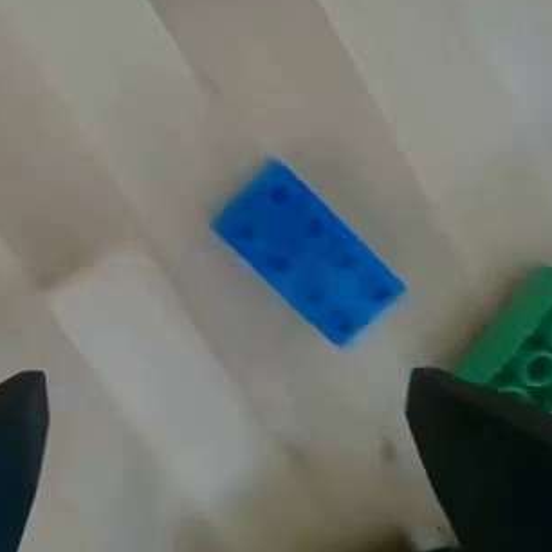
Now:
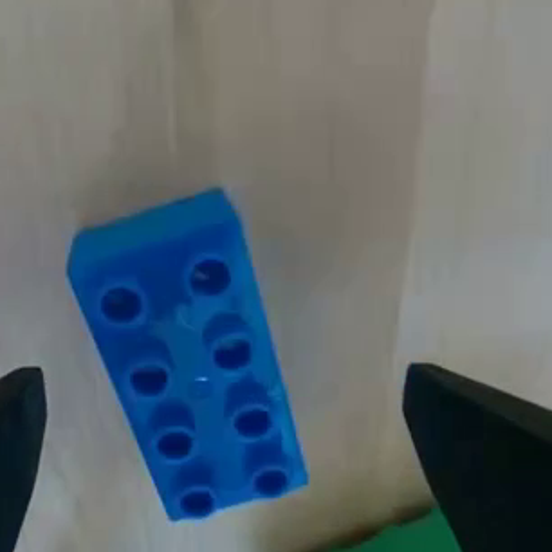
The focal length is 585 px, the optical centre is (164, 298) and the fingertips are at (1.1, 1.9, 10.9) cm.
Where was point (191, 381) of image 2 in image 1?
[302, 256]
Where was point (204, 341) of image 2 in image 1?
[295, 229]
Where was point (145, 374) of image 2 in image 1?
[274, 260]
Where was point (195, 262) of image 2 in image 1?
[271, 192]
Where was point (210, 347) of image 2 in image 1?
[300, 230]
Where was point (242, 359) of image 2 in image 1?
[320, 228]
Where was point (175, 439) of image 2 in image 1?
[310, 286]
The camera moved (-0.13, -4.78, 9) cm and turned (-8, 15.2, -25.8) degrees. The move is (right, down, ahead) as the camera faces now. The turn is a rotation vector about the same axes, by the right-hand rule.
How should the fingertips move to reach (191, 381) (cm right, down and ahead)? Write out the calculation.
Match in image 1: (302, 256)
Lens distortion: small
With the camera's turn undone = (302, 256) rotated by (8, -15.2, 25.8) degrees = (172, 207)
Parallax in y = 207 - 381 = -174 px
Pixels from centre = 207 - 298 = -91 px
Depth = (focal length * move down - pixels from centre * move ahead) / parallax = (585 * (-4.78) - (-91) * 9) / (-174) = (-2796.3 - (-819)) / (-174) = -1977.3 / (-174) = 11.4 cm
Right of the camera = (x - centre x) * depth / focal length = (191 - 164) * 11.4 / 585 = 0.5 cm
Down from the camera = (y - centre y) * depth / focal length = (381 - 298) * 11.4 / 585 = 1.6 cm
Offset = (right, down, depth) - fingertips = (0.5, 1.6, 11.4) - (1.1, 1.9, 10.9) = (-0.6, -0.3, 0.5) cm
Is that point where the fingertips would close? maybe
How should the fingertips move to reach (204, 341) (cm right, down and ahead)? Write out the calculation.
Match in image 1: (295, 229)
Lens distortion: small
With the camera's turn undone = (295, 229) rotated by (8, -15.2, 25.8) degrees = (178, 180)
Parallax in y = 180 - 341 = -161 px
Pixels from centre = 180 - 298 = -118 px
Depth = (focal length * move down - pixels from centre * move ahead) / parallax = (585 * (-4.78) - (-118) * 9) / (-161) = (-2796.3 - (-1062)) / (-161) = -1734.3 / (-161) = 10.8 cm
Right of the camera = (x - centre x) * depth / focal length = (204 - 164) * 10.8 / 585 = 0.7 cm
Down from the camera = (y - centre y) * depth / focal length = (341 - 298) * 10.8 / 585 = 0.8 cm
Offset = (right, down, depth) - fingertips = (0.7, 0.8, 10.8) - (1.1, 1.9, 10.9) = (-0.4, -1.1, -0.1) cm
Is that point where the fingertips would close? maybe
